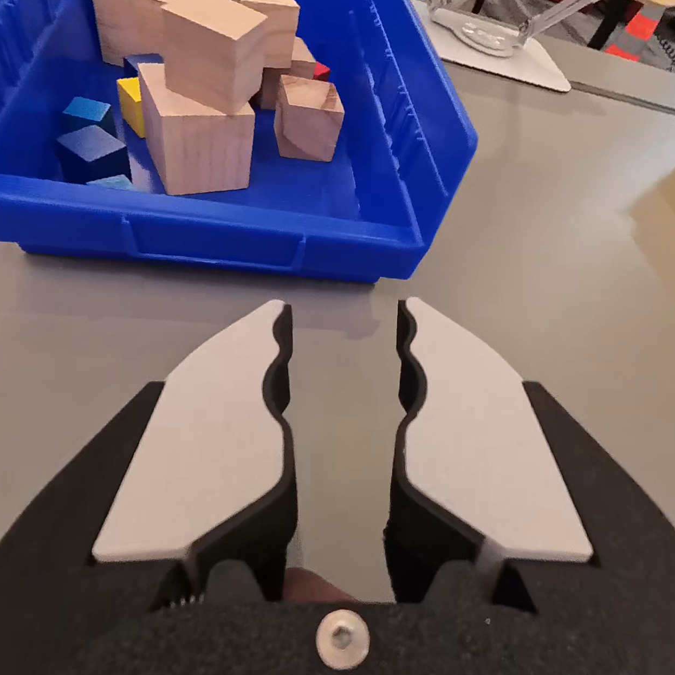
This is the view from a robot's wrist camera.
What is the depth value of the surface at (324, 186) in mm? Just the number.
306
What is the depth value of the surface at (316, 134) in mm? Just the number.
303
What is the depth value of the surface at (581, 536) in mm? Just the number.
63
